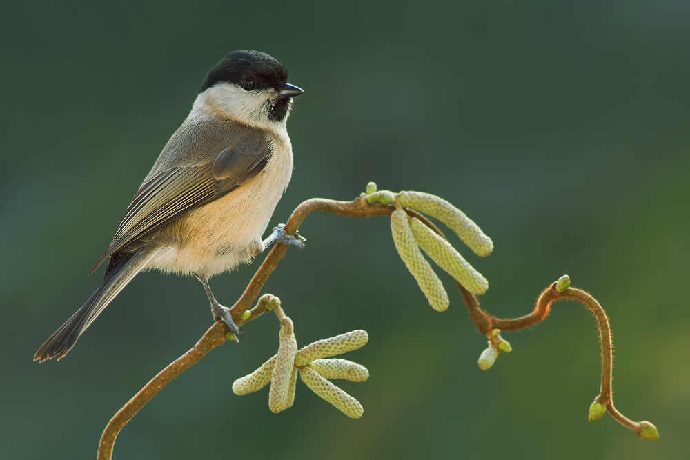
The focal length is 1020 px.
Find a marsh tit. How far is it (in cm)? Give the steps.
Pixel: (205, 189)
Opposite edges: (61, 357), (285, 70)
Size in pixels = √((285 - 61)² + (357 - 70)²) = 364 px
True size ≈ 10.8 cm
Depth = focal length · true size / size in pixels = 1020 · 10.8 / 364 = 30.3 cm
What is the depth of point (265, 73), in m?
0.306
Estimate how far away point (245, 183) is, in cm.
30.1
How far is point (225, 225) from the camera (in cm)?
29.6
